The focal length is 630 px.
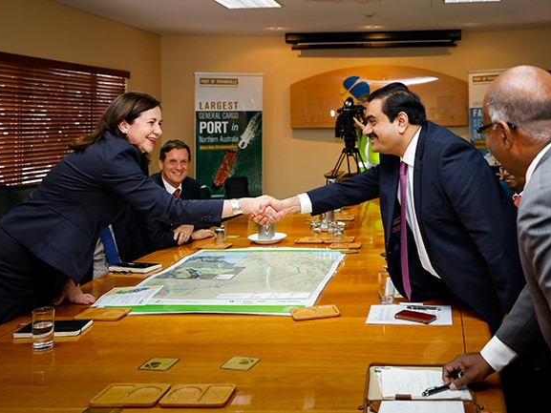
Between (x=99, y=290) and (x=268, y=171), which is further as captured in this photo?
(x=268, y=171)

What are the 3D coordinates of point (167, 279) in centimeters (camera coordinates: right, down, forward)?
(-44, 30, 255)

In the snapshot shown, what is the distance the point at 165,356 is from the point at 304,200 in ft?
4.40

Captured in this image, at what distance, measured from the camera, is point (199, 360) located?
1605mm

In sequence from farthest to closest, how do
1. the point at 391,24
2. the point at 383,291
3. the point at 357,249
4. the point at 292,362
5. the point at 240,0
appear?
the point at 391,24 → the point at 240,0 → the point at 357,249 → the point at 383,291 → the point at 292,362

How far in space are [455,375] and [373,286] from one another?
95 centimetres

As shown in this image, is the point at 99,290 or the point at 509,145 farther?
the point at 99,290

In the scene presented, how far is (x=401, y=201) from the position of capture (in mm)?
2247

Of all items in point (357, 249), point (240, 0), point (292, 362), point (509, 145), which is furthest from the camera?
point (240, 0)

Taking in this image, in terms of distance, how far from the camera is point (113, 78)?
742 centimetres

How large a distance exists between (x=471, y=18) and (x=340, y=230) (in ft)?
16.3

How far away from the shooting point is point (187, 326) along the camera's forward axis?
1.90 meters

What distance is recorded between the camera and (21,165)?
5967 millimetres

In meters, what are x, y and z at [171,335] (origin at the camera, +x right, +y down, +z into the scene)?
(-0.30, 0.38, 1.83)

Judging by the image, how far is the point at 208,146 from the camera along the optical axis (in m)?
8.20

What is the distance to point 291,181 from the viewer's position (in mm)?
8668

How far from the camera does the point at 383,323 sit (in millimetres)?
1893

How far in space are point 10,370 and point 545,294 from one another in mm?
1250

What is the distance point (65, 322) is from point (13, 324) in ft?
0.76

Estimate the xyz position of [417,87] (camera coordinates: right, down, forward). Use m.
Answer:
(1.86, -1.56, 8.20)

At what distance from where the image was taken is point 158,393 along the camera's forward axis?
1.36 meters

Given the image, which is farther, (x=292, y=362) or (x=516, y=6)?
(x=516, y=6)

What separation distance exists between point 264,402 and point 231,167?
23.2 feet
